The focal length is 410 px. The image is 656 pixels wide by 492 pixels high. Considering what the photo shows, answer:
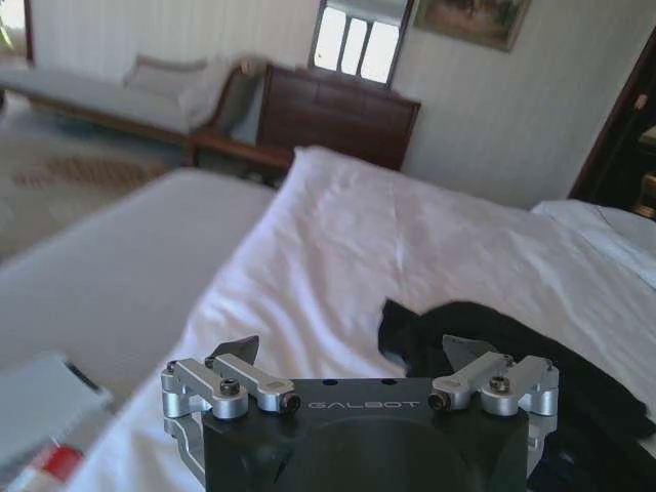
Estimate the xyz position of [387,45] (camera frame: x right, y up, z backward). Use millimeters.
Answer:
(473, 1640, -3209)

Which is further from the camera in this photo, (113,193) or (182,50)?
(182,50)

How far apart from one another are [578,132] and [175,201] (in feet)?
11.22

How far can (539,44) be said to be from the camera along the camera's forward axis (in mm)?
3148

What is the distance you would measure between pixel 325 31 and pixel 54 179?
223.0cm

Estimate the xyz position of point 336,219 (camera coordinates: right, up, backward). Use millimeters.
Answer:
(20, 78, -1019)

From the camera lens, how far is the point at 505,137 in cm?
344.1

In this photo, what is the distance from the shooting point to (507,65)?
10.576 feet

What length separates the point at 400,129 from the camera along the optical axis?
303.7 centimetres

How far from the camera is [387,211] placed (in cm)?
113.2

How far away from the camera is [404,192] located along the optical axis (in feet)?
4.58

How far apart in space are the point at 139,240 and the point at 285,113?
2.27 meters

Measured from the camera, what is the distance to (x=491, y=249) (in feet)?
3.56

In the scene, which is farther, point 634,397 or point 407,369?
point 634,397

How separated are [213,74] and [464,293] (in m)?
2.87

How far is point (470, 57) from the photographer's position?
322.5cm

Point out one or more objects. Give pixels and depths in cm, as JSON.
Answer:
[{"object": "shirt", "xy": [493, 333], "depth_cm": 61.5}]

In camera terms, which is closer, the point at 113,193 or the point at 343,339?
the point at 343,339
